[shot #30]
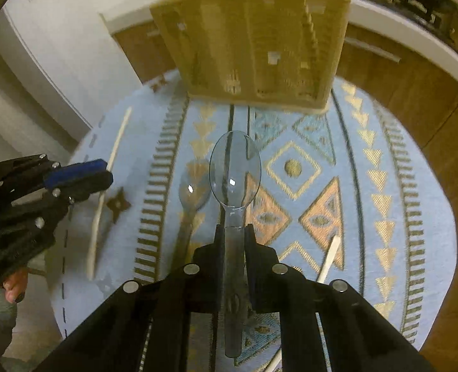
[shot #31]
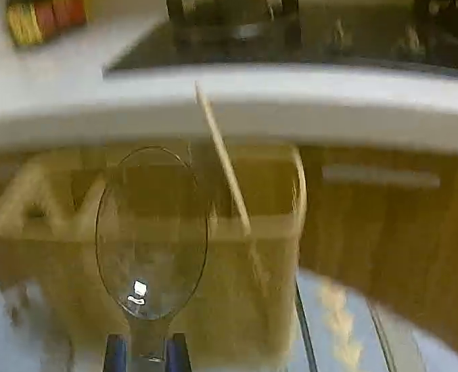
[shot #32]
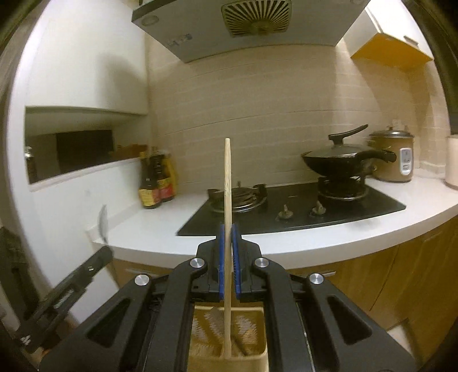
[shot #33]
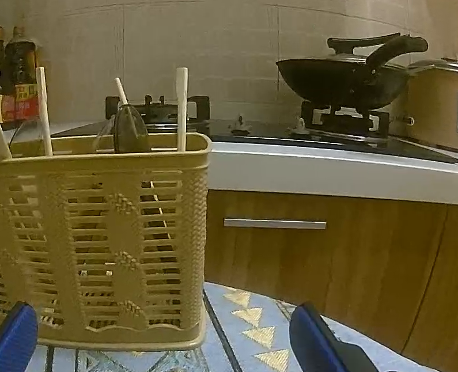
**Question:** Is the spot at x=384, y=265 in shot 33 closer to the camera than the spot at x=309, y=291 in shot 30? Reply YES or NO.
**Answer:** NO

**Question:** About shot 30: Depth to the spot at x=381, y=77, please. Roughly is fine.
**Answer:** 29 centimeters

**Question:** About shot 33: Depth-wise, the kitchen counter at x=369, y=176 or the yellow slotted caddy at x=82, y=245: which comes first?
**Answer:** the yellow slotted caddy

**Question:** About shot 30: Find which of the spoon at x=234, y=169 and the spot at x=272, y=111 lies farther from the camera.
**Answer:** the spot at x=272, y=111

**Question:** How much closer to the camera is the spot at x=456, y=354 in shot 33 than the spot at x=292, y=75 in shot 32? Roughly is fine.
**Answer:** 15 centimeters

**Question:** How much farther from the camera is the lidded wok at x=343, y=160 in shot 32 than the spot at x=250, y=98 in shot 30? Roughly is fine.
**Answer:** 25 centimeters

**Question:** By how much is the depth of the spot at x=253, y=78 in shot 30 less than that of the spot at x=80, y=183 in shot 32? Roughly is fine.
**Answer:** 29 centimeters

